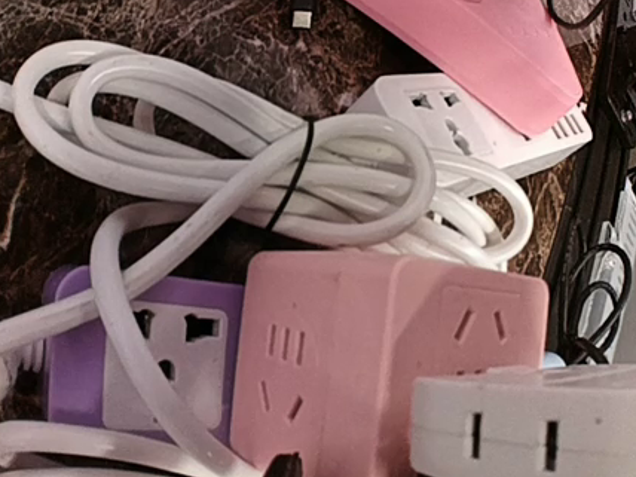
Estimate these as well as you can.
**Question:** So how far is the surface at x=173, y=320 from the surface at x=412, y=372?
(1) 15 inches
(2) 5 inches
(3) 3 inches
(4) 8 inches
**Answer:** 3

**Question:** camera to the surface at x=196, y=321 distance pls
(1) 11 inches
(2) 5 inches
(3) 23 inches
(4) 3 inches
**Answer:** 2

**Question:** Give the depth of the surface at x=92, y=121 relative to the camera.
(1) 3 inches
(2) 9 inches
(3) 5 inches
**Answer:** 3

**Question:** How much greater is the camera distance to the surface at x=155, y=17 than to the surface at x=15, y=179?
(1) 2 inches
(2) 1 inch
**Answer:** 2

**Question:** What's the camera depth reading for the surface at x=177, y=410?
(1) 8 inches
(2) 4 inches
**Answer:** 2

